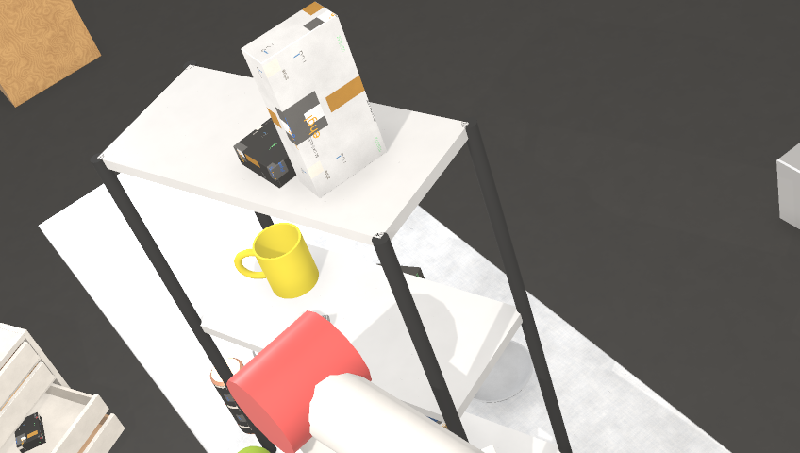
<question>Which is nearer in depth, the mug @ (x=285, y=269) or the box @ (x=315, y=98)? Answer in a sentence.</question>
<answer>The box is closer.</answer>
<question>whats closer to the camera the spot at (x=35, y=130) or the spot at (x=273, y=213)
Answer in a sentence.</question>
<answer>That's the spot at (x=273, y=213).</answer>
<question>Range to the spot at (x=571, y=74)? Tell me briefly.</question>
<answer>12.3 feet or so.</answer>
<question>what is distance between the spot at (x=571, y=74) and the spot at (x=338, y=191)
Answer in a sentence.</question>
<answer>It's about 8.7 feet.</answer>
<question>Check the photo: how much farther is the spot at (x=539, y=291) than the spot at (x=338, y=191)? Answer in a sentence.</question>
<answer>The spot at (x=539, y=291) is 6.3 feet farther back.</answer>
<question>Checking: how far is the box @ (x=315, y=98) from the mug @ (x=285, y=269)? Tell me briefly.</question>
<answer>Looks like 1.4 feet.</answer>
